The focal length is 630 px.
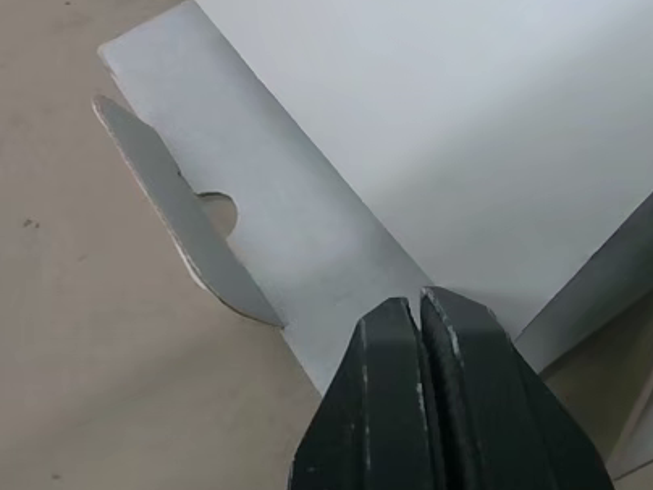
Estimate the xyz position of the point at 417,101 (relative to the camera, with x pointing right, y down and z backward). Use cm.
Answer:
(1.5, -2.3, -10.3)

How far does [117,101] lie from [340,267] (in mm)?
87

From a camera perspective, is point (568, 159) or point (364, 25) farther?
point (364, 25)

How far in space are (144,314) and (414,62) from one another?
3.31 inches

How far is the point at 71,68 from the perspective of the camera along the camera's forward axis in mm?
191

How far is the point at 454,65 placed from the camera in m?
0.098

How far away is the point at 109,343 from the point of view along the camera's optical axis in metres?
0.144

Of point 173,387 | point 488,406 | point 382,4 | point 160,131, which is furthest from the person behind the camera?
point 160,131

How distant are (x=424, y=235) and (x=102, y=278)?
0.086 metres

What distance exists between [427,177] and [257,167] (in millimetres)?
66

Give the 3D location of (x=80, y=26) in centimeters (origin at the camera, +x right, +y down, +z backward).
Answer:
(-7.6, -6.7, -20.0)

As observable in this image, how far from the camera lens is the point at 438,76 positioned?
10.0 cm

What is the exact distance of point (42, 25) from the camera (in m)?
0.204

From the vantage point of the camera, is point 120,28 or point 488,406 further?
point 120,28

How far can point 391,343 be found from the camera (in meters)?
0.075

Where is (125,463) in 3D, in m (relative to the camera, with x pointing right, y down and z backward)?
(-0.041, 0.045, -0.130)

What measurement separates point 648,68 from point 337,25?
56 millimetres

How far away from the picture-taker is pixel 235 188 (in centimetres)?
15.7

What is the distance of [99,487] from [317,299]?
0.190 ft

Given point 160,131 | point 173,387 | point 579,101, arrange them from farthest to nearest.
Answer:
point 160,131 > point 173,387 > point 579,101

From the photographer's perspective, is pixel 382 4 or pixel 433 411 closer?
pixel 433 411

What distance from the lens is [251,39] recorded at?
0.133 m

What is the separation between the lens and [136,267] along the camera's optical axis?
0.153 m
